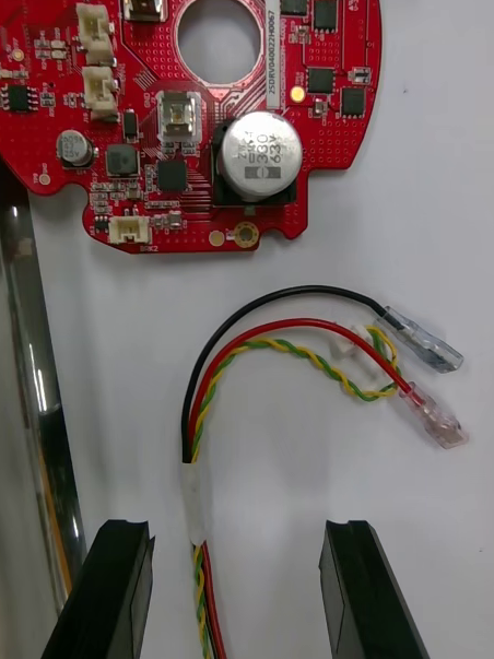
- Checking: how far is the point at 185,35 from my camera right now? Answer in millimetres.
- I'd say 96 millimetres.
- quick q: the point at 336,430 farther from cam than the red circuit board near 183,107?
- Yes
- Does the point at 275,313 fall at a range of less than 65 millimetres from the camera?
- No
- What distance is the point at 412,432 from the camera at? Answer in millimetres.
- The point at 412,432 sits about 117 millimetres away.
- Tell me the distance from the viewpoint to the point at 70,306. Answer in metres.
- About 0.110 metres.
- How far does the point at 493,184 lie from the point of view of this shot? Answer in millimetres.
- Its depth is about 105 millimetres.
